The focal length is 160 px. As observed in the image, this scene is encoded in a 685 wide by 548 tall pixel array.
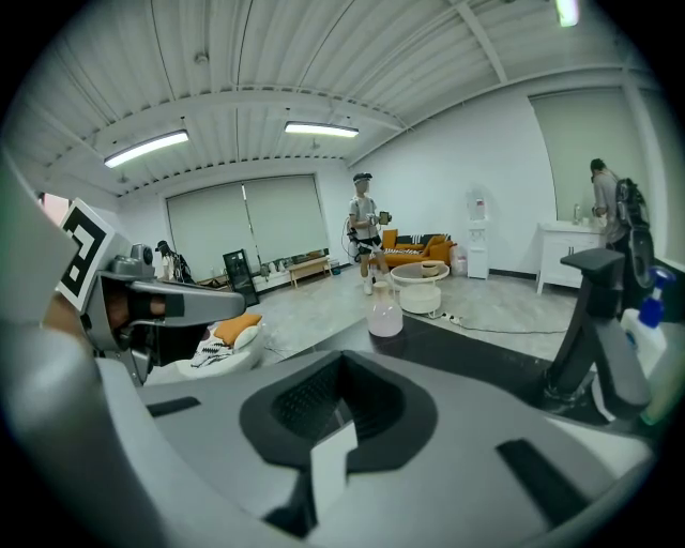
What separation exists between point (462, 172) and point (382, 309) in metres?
2.750

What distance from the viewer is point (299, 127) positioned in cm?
163.3

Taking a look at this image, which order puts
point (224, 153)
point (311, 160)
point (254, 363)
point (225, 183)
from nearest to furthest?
point (254, 363) → point (224, 153) → point (225, 183) → point (311, 160)

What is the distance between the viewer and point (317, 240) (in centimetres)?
382.8

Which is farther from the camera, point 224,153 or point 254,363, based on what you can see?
point 224,153

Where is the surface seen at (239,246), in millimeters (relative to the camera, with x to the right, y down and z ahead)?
(-2180, -512, 2972)

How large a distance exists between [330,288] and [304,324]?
111.6 centimetres

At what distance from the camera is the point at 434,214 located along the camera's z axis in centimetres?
249.8

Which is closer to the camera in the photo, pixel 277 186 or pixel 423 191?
pixel 423 191

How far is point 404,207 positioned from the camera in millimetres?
2958

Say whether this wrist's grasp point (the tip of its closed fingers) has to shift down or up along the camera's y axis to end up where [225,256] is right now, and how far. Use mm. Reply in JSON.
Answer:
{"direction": "up", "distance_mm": 304}

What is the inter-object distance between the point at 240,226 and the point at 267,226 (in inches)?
22.01

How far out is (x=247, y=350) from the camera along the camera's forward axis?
1.058 meters

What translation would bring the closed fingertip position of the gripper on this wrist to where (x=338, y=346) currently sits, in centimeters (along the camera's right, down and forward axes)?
(-0.5, 9.4, 19.3)

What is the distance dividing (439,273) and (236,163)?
3.889 meters

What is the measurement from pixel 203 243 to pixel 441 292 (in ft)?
13.630

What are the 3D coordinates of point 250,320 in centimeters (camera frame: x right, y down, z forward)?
(-84.6, 44.2, 130.5)

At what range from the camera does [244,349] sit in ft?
3.474

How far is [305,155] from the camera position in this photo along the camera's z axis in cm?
308.5

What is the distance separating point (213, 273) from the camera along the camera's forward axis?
8.462 ft

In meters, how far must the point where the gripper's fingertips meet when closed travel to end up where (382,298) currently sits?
0.220

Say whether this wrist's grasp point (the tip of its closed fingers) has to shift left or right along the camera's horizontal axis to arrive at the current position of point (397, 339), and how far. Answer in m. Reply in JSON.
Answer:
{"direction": "right", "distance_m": 0.108}

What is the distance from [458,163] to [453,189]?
42.1 cm

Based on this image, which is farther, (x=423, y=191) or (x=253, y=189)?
(x=253, y=189)

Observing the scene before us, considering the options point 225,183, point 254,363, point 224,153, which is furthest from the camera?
point 225,183

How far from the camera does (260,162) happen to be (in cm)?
273.3

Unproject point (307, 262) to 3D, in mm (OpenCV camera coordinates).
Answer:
(-790, -186, 3376)
